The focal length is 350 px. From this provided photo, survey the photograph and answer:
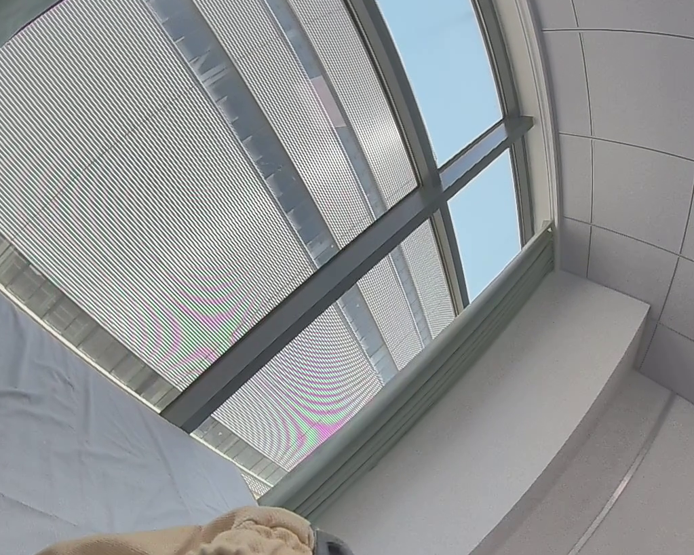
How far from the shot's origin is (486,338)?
7.498ft

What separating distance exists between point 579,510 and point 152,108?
3149 millimetres

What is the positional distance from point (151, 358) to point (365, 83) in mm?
1448

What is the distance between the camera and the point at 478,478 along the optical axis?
1.697 metres

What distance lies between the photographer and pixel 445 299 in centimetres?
214.3

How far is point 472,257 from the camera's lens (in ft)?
7.292

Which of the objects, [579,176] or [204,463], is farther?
[579,176]

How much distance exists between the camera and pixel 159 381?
4.043 ft

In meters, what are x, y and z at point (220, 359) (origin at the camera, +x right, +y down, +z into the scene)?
(-0.536, 0.336, 1.394)

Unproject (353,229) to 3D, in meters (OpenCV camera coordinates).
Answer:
(0.033, -0.224, 1.669)

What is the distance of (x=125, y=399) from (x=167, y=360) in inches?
11.51

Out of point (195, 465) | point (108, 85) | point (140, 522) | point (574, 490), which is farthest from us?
point (574, 490)

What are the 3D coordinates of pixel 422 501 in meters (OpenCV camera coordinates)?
(0.458, 1.206, 1.684)

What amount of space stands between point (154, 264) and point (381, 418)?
4.558ft

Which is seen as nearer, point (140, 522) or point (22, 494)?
point (22, 494)

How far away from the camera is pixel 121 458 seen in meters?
0.663

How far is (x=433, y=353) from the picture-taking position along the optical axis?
199.2 cm

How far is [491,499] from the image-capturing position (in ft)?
5.207

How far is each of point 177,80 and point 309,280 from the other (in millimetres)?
945

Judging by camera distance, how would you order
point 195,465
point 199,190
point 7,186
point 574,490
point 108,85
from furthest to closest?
point 574,490 > point 199,190 > point 195,465 > point 108,85 > point 7,186

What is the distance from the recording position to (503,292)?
226.4 centimetres

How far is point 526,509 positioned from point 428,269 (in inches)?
64.10

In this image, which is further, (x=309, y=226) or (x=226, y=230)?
(x=309, y=226)
